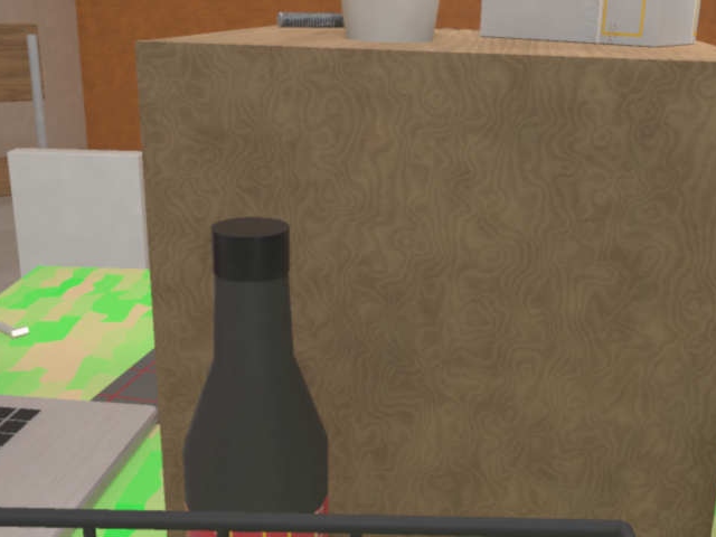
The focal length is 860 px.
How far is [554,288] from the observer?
17.03 inches

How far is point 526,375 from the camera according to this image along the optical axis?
450mm

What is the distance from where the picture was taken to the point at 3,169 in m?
2.50

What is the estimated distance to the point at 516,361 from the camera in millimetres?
448

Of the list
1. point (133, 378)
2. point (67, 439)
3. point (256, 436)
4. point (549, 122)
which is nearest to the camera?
point (256, 436)

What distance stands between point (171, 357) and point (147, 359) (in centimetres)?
30.5

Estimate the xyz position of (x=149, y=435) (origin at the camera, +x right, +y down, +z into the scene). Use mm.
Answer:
(-155, 124, 649)

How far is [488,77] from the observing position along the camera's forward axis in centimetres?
40.8

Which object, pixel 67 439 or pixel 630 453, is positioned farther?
pixel 67 439

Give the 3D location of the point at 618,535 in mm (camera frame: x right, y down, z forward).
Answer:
(87, 89, 285)

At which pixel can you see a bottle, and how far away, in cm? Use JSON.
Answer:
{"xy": [254, 389], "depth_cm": 33.5}

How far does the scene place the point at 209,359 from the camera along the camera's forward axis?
0.48m

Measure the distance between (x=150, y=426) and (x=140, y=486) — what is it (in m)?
0.07

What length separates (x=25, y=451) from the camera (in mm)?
601

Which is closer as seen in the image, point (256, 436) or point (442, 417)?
point (256, 436)

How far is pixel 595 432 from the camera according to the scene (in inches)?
17.78

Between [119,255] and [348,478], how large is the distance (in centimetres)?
188.7

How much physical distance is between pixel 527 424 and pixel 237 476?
0.18 metres

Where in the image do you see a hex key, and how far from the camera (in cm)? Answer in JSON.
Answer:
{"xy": [11, 330], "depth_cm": 82.2}
